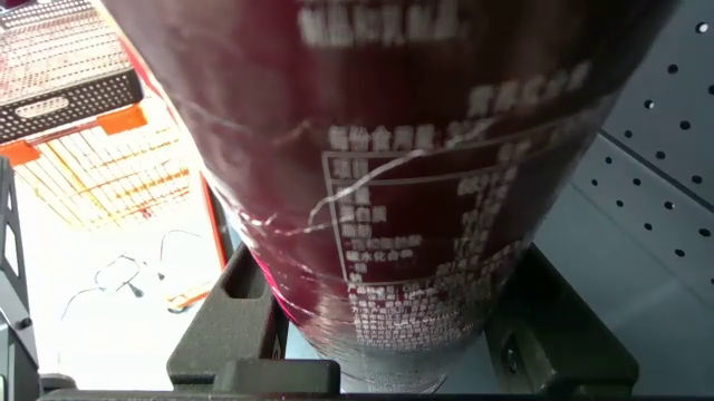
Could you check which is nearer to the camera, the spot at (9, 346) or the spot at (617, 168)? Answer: spot at (617, 168)
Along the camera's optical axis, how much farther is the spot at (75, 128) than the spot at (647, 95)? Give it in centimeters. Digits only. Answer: 40.2
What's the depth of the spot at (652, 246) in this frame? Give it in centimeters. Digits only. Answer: 27.4
